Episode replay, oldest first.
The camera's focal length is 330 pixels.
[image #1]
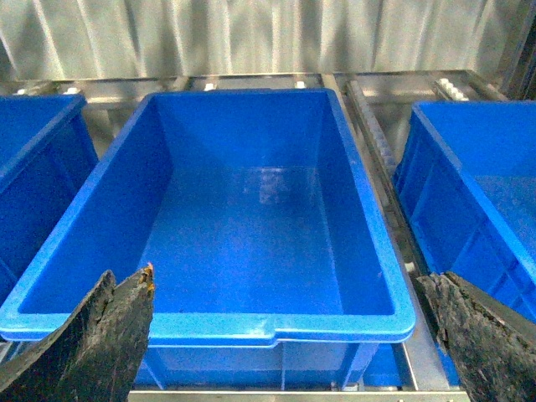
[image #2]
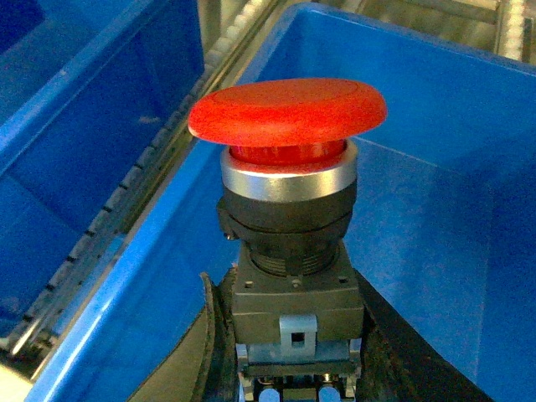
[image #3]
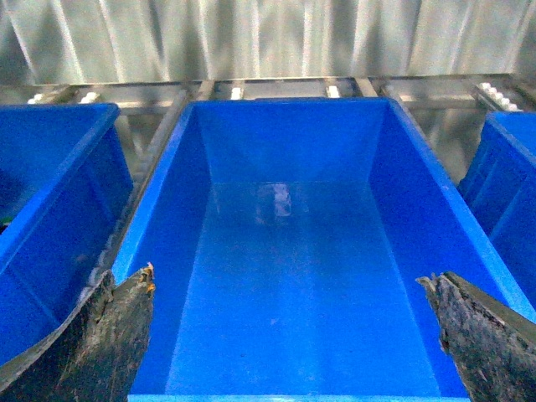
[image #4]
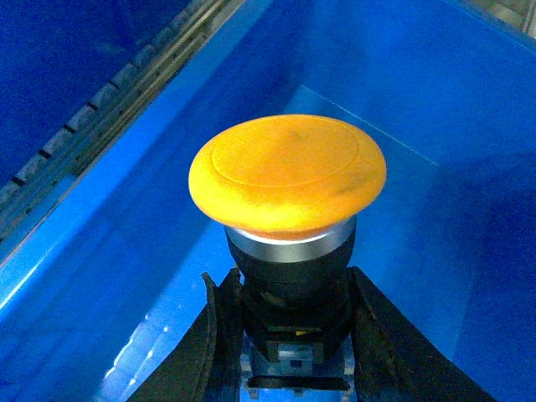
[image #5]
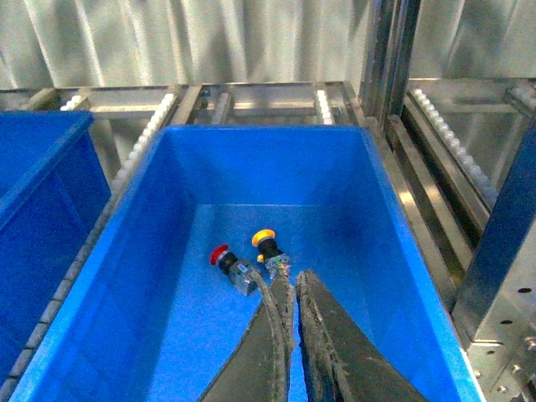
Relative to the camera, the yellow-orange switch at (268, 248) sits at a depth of 54 cm.
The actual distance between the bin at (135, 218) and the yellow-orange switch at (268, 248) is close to 21 cm.
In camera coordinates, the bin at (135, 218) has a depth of 43 cm.
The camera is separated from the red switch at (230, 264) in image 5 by 52 cm.
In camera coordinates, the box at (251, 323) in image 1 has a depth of 27 cm.
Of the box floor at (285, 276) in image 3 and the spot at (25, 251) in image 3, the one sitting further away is the box floor at (285, 276) in image 3.
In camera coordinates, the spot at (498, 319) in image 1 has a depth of 8 cm.
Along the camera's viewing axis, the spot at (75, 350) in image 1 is 7 cm out.
